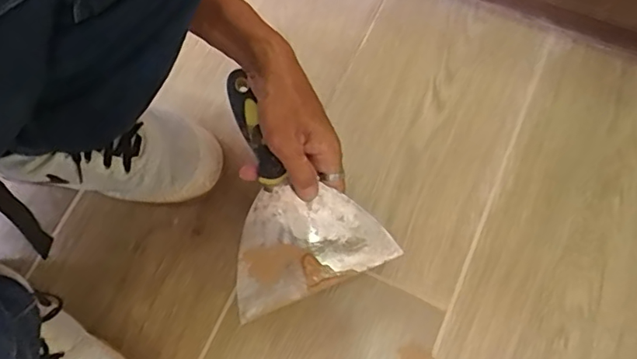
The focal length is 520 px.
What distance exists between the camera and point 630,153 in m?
0.584

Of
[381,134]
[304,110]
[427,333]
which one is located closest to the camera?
[304,110]

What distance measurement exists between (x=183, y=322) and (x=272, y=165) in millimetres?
187

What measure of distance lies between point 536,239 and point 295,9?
0.381 meters

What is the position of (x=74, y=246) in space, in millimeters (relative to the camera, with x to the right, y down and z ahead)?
(-248, 68, 528)

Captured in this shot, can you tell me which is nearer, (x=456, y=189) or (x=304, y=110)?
(x=304, y=110)

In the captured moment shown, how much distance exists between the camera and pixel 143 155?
513 millimetres

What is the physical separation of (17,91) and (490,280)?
0.442m

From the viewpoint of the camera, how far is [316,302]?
50.7 centimetres

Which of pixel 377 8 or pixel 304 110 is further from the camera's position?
pixel 377 8

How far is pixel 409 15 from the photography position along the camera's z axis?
2.053 feet

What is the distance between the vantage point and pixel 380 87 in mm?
590

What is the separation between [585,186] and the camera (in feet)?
1.832

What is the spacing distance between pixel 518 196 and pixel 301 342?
27.1 centimetres

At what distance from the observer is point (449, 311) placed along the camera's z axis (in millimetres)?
513

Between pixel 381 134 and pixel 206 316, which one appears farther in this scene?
pixel 381 134

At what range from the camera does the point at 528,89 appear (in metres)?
0.594

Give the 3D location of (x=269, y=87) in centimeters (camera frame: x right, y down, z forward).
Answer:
(-3.8, -7.2, 41.0)

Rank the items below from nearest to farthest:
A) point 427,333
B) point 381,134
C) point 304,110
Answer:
1. point 304,110
2. point 427,333
3. point 381,134

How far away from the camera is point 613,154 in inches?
22.87

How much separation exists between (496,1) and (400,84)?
15.8cm

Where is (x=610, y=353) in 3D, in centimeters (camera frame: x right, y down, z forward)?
(28.1, 16.8, 50.1)

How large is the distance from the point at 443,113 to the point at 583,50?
0.196m
